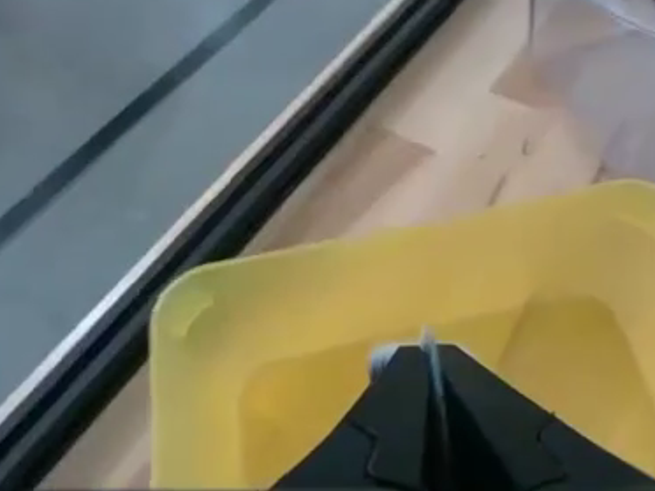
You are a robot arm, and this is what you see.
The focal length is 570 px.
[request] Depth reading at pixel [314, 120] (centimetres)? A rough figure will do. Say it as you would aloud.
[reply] thirty-one centimetres
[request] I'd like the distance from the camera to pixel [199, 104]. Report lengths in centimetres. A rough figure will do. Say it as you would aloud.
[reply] one hundred seventy-five centimetres
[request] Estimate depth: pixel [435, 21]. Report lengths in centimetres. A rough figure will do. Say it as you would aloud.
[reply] thirty-six centimetres
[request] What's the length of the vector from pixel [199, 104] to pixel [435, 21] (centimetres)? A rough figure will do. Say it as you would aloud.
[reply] one hundred forty-eight centimetres
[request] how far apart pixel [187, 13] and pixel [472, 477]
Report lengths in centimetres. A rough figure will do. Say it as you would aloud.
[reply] two hundred seventeen centimetres
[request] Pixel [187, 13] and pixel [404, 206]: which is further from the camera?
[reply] pixel [187, 13]
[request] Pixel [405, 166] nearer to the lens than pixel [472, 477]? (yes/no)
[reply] no
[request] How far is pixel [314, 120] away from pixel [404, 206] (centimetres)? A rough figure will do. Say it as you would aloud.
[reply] seven centimetres
